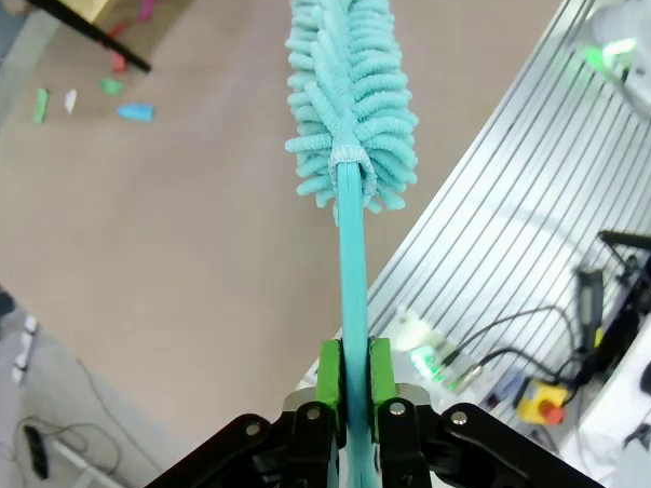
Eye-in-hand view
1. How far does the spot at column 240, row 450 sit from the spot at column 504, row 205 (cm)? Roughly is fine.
63 cm
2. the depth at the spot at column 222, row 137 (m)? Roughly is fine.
0.46 m
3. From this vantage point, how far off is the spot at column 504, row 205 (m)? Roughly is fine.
0.62 m
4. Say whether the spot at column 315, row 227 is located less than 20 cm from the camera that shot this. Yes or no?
no
